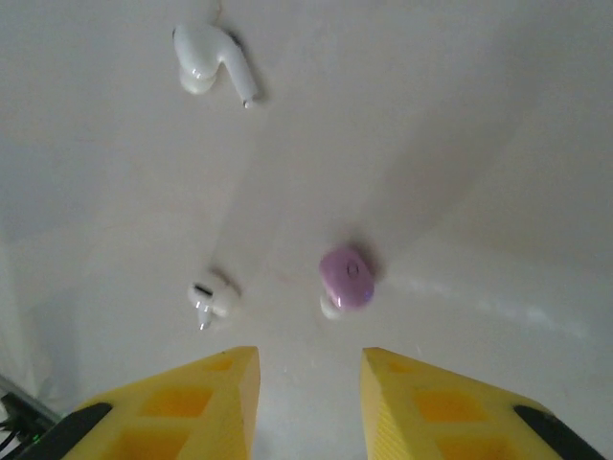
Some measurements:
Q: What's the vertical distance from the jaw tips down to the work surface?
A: The drop is 4.6 centimetres.
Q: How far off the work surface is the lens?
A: It's 10.8 centimetres up.
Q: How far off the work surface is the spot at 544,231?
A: It's 0.0 centimetres up.
